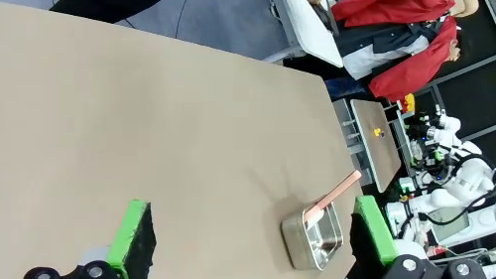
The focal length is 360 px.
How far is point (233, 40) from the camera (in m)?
2.65
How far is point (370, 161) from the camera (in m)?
1.93
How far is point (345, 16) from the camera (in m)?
2.06
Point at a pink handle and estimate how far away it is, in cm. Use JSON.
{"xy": [355, 175], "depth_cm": 66.8}
